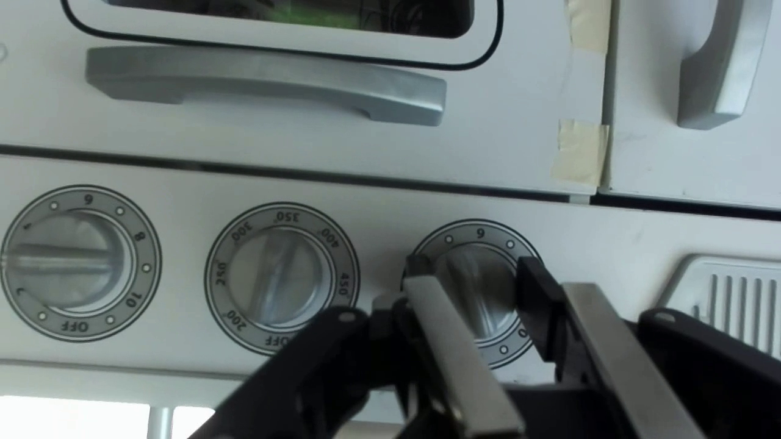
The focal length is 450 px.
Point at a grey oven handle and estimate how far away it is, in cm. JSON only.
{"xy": [150, 74], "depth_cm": 14.3}
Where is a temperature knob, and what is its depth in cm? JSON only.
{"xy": [80, 244], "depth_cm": 16.4}
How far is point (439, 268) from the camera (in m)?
0.17
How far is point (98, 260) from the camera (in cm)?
16.4
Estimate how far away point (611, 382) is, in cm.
9.0
